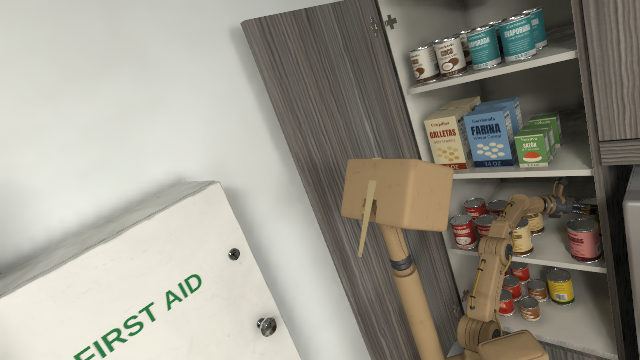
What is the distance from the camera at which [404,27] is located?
1.20 meters

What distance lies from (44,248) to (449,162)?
1.12 meters

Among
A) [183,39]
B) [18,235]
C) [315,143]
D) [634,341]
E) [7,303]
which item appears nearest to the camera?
[7,303]

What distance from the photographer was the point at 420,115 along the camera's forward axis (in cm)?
125.6

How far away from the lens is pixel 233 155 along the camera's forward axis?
815 mm

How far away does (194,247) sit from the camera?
1.950 ft

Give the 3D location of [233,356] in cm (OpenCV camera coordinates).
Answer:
(-15.2, 31.0, 63.9)

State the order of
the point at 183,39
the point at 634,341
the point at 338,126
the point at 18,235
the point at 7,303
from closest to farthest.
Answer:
the point at 7,303 < the point at 18,235 < the point at 183,39 < the point at 338,126 < the point at 634,341

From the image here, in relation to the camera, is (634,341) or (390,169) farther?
(634,341)

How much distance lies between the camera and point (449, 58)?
3.556 feet

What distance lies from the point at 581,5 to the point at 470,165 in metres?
0.55

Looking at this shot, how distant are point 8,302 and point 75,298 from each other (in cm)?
6.8

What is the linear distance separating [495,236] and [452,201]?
1.279 feet

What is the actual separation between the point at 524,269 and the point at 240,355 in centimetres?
128.0

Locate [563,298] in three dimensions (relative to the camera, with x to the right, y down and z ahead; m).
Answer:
(0.886, 0.431, 1.324)

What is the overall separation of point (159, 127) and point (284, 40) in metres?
0.34

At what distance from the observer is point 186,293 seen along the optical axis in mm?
583

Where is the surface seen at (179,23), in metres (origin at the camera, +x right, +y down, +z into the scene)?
(-0.285, -0.317, 0.737)

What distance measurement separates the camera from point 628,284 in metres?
1.16

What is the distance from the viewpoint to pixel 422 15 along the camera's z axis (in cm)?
127.8

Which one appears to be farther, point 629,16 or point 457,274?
point 457,274

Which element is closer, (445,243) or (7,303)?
(7,303)

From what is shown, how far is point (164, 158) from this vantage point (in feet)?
2.33
